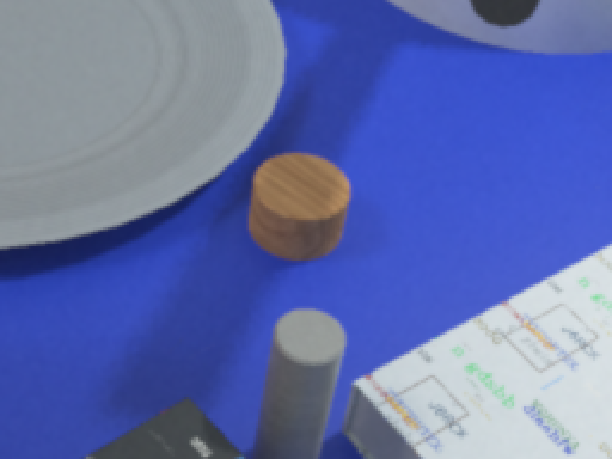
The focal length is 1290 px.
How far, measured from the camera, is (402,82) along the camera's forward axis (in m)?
0.568

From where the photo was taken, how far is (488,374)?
0.421 metres

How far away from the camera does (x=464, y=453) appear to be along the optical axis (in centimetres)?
39.7

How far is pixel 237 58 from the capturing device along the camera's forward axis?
21.39 inches

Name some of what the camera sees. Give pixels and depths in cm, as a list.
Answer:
- cylinder (297, 398): 37.7 cm

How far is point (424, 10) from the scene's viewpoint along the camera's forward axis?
0.600m

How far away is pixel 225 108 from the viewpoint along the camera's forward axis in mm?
519
